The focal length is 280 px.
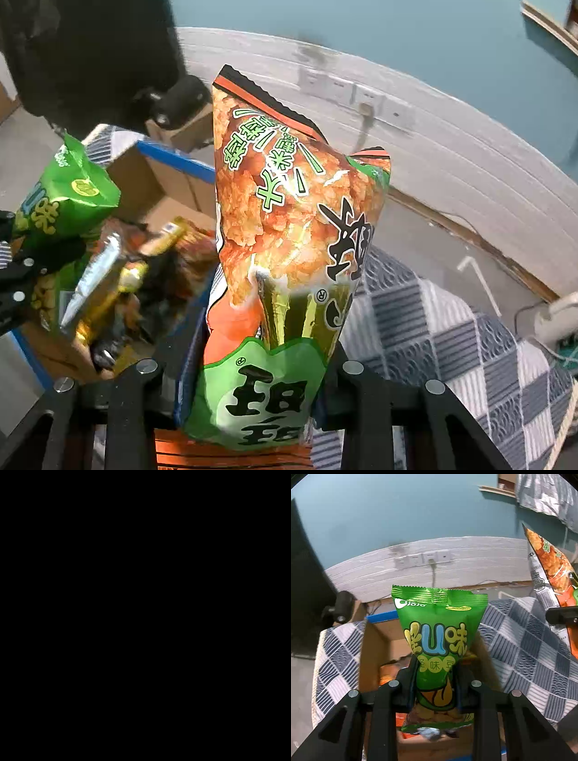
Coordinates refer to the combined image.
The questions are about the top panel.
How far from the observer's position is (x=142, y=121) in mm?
909

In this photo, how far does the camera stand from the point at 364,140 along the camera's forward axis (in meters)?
0.810

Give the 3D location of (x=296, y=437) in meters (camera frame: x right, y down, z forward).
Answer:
(0.005, 0.068, 0.078)

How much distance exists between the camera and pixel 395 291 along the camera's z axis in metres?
0.337

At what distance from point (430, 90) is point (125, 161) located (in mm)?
675

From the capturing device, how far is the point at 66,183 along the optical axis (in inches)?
5.09

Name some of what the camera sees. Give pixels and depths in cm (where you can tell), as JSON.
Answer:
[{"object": "white kettle", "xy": [568, 309]}, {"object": "box", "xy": [165, 186], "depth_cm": 40.6}, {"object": "orange snack bag", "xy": [290, 223], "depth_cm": 7.1}, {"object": "green bag", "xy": [72, 194], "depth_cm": 12.7}]

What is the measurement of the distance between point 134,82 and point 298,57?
1.880 feet

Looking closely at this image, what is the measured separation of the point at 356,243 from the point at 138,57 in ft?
3.390

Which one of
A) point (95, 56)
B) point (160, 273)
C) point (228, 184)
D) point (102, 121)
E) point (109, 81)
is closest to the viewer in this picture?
point (228, 184)

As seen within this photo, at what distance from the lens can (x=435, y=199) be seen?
812mm

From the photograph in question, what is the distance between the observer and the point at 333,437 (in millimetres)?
263

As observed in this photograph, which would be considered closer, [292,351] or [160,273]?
[292,351]

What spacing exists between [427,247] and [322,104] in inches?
21.28

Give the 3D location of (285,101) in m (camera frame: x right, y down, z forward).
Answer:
(0.001, -0.430, 0.845)

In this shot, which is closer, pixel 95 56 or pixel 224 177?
pixel 224 177

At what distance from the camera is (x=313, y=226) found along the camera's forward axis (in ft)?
0.224

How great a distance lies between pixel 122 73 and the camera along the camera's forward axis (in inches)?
28.20
